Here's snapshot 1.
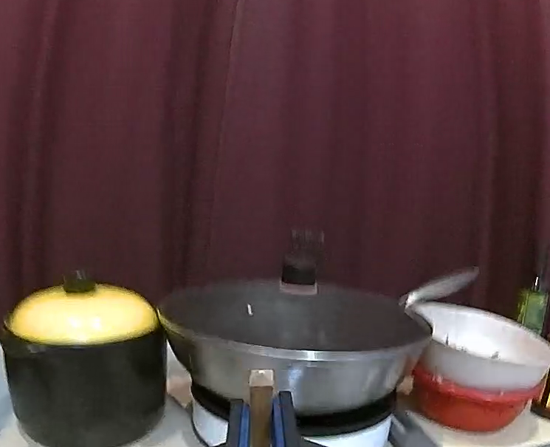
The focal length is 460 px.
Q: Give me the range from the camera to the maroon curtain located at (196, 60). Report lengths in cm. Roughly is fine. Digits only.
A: 84
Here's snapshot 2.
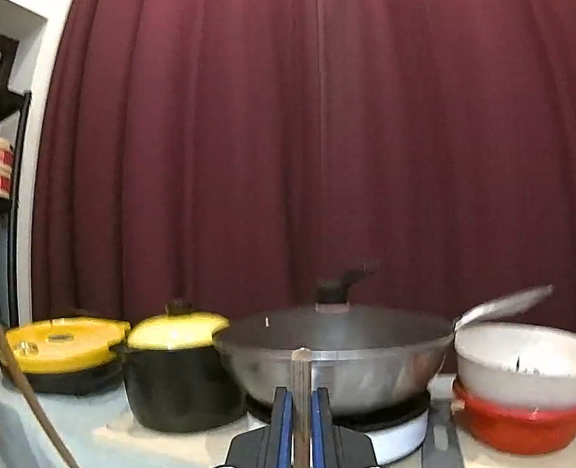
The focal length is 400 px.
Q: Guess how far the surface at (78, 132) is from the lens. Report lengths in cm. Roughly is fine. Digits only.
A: 111
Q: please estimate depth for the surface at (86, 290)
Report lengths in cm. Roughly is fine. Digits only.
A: 109
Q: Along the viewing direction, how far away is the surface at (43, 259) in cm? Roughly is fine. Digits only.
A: 107
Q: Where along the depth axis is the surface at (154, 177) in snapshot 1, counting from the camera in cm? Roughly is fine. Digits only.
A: 84
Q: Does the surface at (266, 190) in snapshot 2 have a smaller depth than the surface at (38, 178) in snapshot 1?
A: nope
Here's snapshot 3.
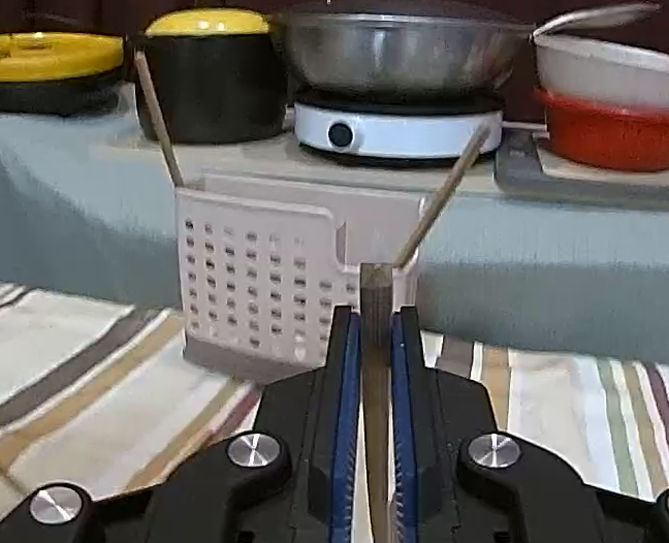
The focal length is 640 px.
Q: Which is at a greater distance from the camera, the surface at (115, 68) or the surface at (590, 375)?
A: surface at (115, 68)
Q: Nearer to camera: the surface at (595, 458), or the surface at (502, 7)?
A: surface at (595, 458)
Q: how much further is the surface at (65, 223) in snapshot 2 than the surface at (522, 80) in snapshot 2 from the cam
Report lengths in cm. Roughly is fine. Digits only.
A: 35
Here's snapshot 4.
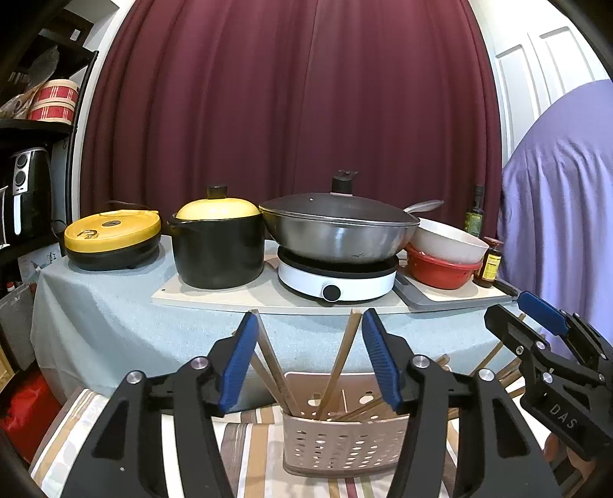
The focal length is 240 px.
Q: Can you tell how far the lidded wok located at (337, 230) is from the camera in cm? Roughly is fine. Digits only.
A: 35
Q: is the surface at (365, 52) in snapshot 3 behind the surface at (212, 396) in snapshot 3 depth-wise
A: yep
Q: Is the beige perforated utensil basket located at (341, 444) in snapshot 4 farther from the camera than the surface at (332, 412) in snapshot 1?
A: nope
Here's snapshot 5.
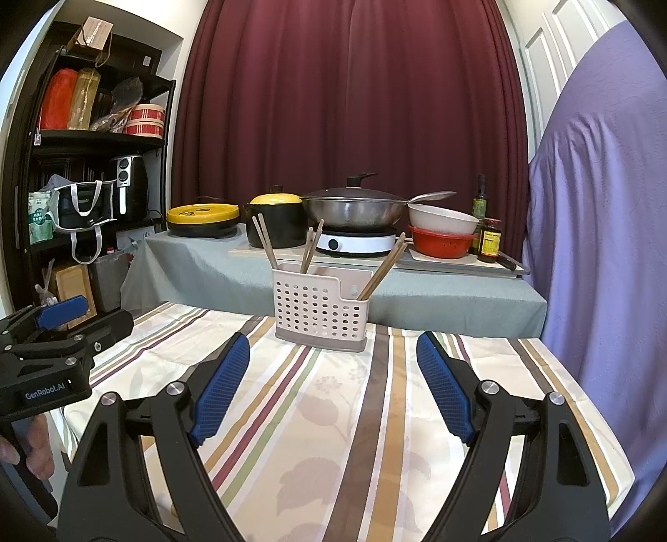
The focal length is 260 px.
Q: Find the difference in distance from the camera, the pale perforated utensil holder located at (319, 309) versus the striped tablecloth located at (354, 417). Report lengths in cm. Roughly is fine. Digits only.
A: 16
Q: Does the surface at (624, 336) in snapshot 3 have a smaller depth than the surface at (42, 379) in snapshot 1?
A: nope
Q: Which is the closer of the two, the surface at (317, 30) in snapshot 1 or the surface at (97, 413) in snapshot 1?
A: surface at (97, 413) in snapshot 1
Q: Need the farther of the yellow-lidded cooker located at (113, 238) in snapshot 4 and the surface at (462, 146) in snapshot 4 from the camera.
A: surface at (462, 146) in snapshot 4
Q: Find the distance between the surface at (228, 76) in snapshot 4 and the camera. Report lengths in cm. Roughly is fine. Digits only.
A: 62
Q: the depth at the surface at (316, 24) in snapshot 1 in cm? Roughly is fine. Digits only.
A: 82
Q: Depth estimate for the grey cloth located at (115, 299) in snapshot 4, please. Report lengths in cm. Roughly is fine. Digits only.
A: 33
